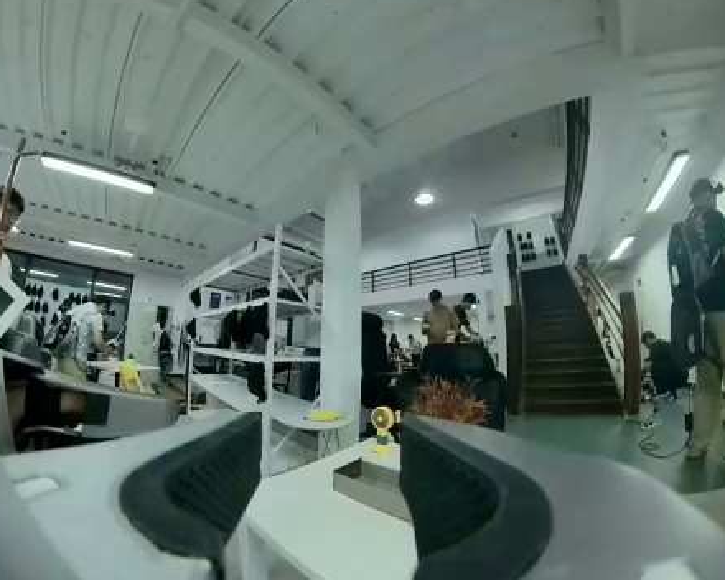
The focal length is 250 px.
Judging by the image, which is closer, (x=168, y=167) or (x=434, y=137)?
(x=434, y=137)

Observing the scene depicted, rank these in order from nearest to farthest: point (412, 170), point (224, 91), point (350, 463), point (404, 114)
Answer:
point (350, 463)
point (224, 91)
point (404, 114)
point (412, 170)

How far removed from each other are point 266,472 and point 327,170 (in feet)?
8.50

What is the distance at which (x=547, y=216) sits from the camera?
6511 millimetres

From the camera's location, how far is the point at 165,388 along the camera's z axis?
363.2 cm

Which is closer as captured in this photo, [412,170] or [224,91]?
[224,91]

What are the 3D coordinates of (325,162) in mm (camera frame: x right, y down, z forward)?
(-342, -1271, 2302)

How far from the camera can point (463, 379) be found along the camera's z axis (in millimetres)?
1024

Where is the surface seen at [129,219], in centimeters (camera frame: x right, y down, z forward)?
(-354.1, -112.1, 278.9)

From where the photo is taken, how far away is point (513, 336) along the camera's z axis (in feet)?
9.31

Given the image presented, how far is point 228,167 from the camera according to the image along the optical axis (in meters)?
2.18

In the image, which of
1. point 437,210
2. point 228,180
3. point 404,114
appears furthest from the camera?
point 437,210

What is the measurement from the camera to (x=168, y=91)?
121.3 cm

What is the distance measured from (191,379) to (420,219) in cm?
749.7

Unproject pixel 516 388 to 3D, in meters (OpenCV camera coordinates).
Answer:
(1.897, 1.167, 2.743)

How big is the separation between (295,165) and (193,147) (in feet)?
3.31

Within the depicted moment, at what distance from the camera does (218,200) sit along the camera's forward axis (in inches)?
103.57

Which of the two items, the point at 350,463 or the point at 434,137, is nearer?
the point at 350,463

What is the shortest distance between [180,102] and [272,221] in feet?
5.56

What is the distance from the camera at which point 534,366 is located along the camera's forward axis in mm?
3351

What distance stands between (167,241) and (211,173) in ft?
7.65

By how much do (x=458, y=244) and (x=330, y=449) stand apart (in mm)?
6942

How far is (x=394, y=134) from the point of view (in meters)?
1.88
